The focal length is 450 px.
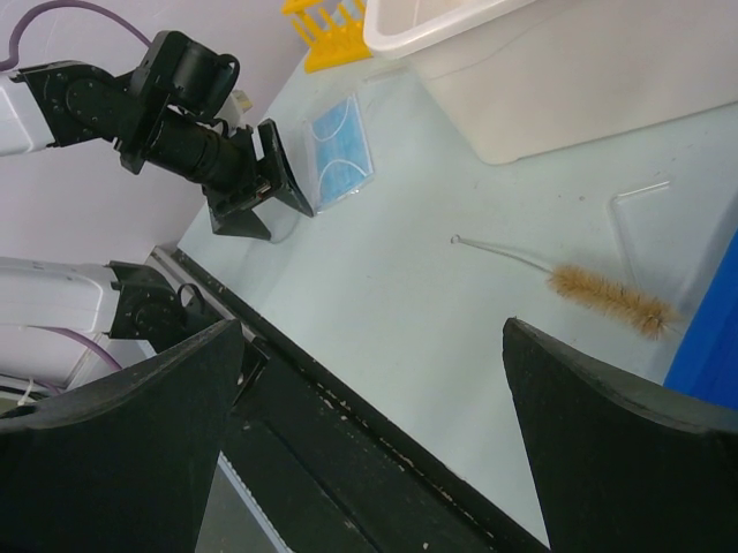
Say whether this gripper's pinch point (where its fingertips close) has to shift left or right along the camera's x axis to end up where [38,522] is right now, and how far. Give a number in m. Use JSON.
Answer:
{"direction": "left", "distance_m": 0.047}

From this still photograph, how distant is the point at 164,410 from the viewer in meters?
0.096

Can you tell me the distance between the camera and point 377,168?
1.783 feet

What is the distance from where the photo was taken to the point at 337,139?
61.6cm

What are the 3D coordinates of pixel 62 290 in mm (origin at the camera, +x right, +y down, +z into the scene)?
(-283, 11, 406)

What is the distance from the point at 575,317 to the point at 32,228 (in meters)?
0.738

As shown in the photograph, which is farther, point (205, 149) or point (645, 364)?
point (205, 149)

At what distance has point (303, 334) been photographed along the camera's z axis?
19.70 inches

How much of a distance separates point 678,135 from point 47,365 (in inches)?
35.84

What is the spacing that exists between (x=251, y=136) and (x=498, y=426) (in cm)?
42.8

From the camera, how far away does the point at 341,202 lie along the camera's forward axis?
1.821ft

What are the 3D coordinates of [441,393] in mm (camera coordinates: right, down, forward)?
(56, 96, 378)

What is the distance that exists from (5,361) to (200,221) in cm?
36.8

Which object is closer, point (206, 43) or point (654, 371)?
point (654, 371)

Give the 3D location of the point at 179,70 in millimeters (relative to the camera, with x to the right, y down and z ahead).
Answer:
(-180, -192, 412)

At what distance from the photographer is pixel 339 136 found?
2.018ft

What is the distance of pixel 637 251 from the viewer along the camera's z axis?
1.101 feet

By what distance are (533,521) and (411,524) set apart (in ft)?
0.302

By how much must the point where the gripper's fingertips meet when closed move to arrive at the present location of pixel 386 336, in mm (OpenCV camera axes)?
(13, 38, 284)

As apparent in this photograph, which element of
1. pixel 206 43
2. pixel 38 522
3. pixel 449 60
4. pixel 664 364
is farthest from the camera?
pixel 206 43

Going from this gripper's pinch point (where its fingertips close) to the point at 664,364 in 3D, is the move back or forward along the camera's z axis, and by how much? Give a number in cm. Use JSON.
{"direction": "forward", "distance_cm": 14.6}

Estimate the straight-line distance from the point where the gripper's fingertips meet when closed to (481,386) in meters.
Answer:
0.239

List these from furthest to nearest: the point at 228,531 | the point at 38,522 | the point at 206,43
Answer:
1. the point at 206,43
2. the point at 228,531
3. the point at 38,522

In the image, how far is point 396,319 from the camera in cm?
43.6

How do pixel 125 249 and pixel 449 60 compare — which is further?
pixel 125 249

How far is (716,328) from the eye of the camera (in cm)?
22.1

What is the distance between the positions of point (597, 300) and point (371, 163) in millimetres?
322
